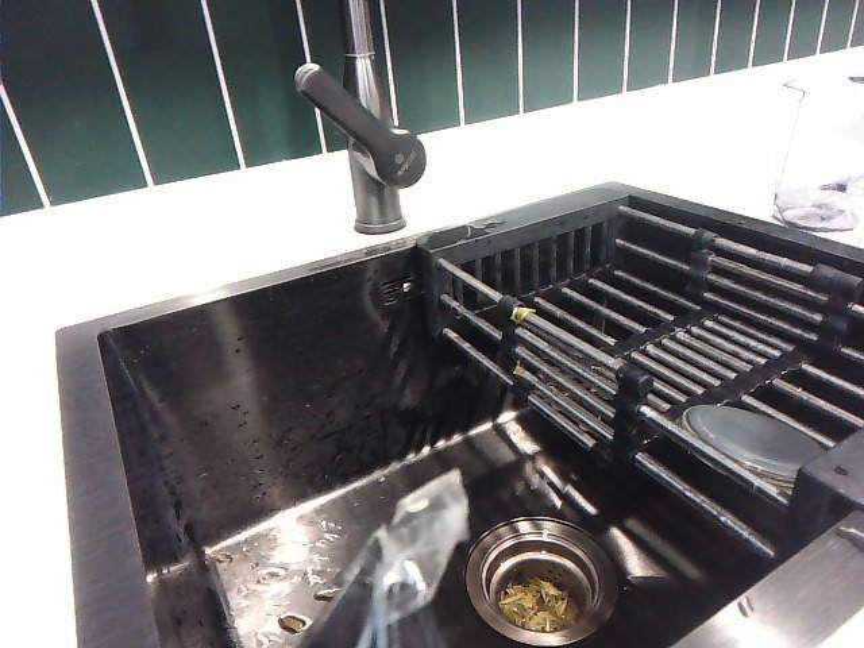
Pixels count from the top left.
- How far do I shift left or right to line up with the drain strainer at (540, 582)? Reply in plain English.
- 7.9 cm to the right, roughly.
- In the wrist cam, what up/down offset separates the end effector's pointing axis from the drain strainer at (540, 582)? Reply in plain English.
- Just 30.9 cm down.
- if the hand moves 12 cm straight ahead, does it still fall short of the drain strainer at (540, 582)
Answer yes or no.
- Yes.
